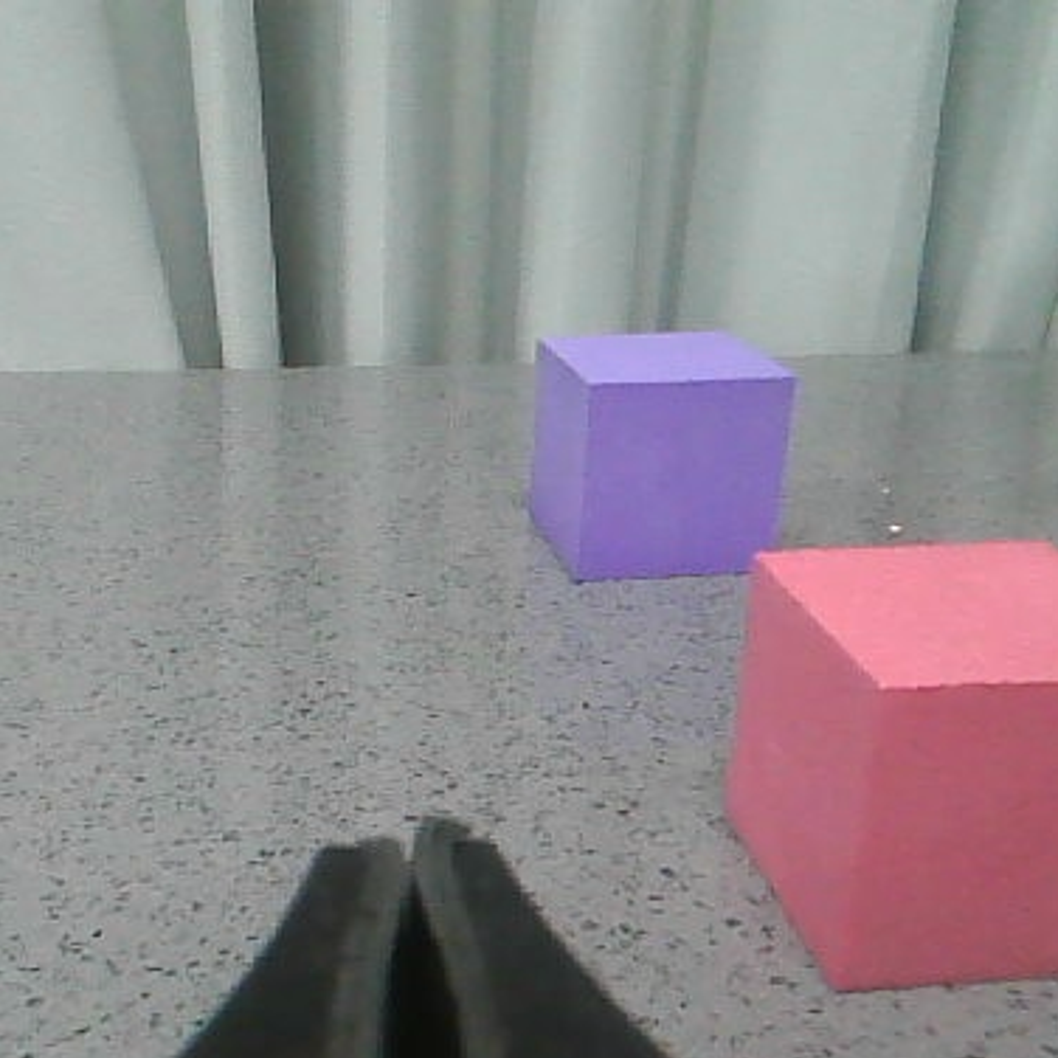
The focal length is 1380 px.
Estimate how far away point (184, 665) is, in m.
0.35
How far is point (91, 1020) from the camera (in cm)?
23.1
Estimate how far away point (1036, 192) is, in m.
0.65
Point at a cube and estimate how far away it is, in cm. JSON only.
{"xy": [977, 747], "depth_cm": 22.1}
